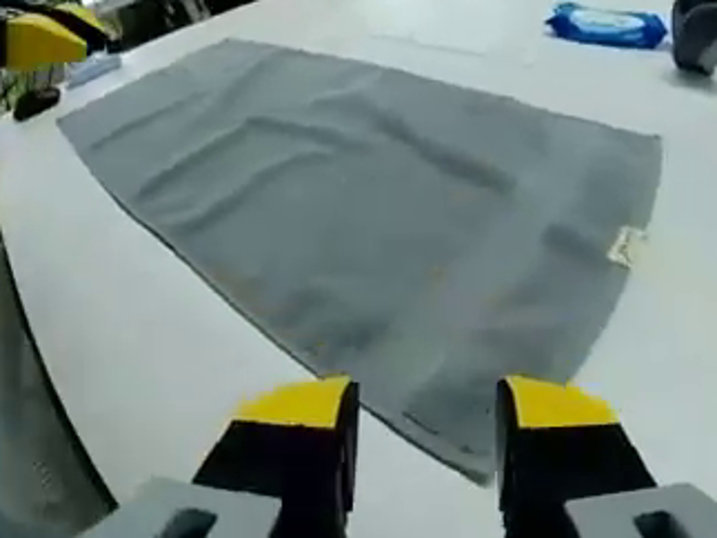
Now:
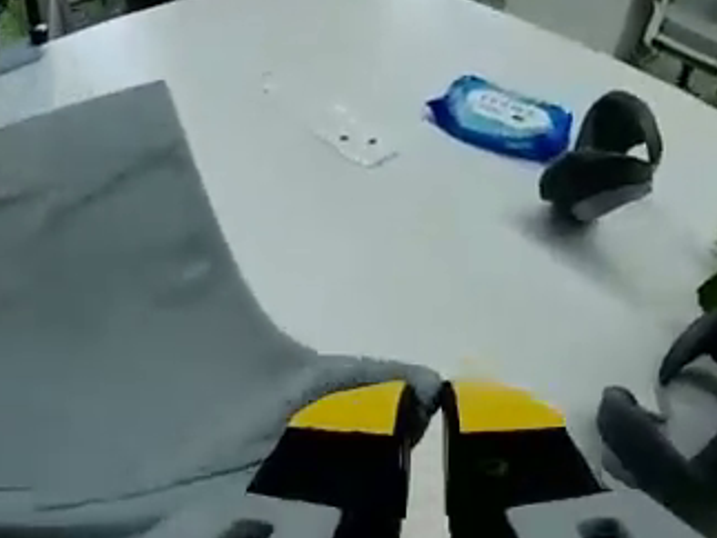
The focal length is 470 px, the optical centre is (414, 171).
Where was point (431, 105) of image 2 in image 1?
[550, 23]
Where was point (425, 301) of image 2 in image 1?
[640, 126]
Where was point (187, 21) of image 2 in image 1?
[264, 15]
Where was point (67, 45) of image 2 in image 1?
[142, 53]
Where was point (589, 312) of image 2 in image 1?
out of view
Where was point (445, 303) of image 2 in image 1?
[654, 125]
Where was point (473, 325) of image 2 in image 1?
[683, 134]
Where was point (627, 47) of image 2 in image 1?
hidden
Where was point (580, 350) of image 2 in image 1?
out of view
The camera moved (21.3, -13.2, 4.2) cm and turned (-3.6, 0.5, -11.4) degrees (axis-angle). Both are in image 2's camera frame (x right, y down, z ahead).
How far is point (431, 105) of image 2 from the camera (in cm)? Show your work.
Match in image 1: (550, 23)
Lens distortion: too large to triangulate
Depth by eye ~ 58.8 cm
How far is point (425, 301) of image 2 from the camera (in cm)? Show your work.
Match in image 1: (640, 126)
Lens distortion: too large to triangulate
Depth by eye ~ 37.5 cm
